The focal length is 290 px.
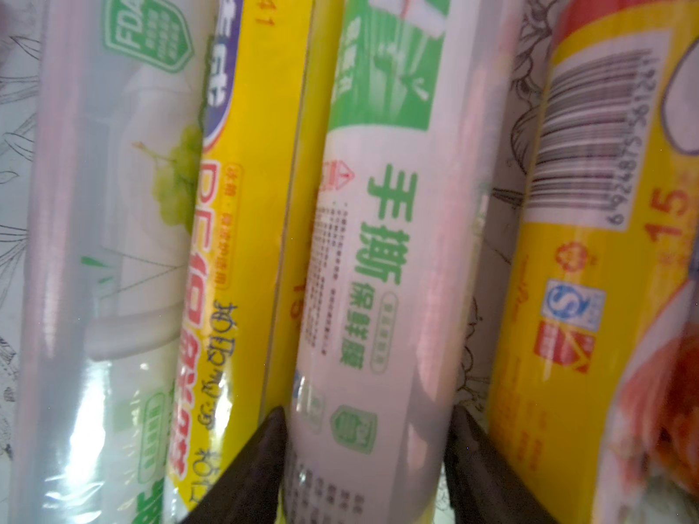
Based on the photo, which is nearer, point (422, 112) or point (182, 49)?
point (422, 112)

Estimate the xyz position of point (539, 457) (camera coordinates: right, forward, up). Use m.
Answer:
(0.047, 0.070, -0.045)

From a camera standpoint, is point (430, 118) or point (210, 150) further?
point (210, 150)

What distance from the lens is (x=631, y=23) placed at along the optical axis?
6.0 cm

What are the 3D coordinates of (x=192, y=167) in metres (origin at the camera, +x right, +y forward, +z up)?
(-0.053, 0.103, 0.030)

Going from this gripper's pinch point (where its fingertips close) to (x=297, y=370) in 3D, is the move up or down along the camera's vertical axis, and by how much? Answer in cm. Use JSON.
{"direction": "up", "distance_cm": 2.1}

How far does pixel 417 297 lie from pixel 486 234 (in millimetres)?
51

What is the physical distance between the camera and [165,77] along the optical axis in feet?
0.307

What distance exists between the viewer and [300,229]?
0.089 m

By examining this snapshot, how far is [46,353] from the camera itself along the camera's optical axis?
95mm

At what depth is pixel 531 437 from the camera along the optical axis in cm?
7.1

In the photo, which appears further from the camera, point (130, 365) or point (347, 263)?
point (130, 365)

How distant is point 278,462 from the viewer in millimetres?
85

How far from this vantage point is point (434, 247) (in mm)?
68

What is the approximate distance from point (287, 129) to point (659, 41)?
0.089 meters

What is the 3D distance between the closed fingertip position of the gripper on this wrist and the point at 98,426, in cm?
8.6

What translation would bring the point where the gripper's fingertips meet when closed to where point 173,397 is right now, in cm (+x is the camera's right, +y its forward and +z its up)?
(-7.0, 1.5, 0.4)

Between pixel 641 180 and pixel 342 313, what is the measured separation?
0.076 meters

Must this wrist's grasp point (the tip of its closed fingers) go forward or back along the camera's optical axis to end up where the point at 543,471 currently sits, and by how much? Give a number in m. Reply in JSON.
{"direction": "back", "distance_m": 0.026}

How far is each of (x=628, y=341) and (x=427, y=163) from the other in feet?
0.203

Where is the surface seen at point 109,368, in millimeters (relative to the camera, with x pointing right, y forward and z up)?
(-75, 98, -31)

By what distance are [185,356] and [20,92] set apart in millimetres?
160

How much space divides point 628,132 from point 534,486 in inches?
3.21

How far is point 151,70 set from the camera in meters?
0.091

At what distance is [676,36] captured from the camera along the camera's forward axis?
0.059m
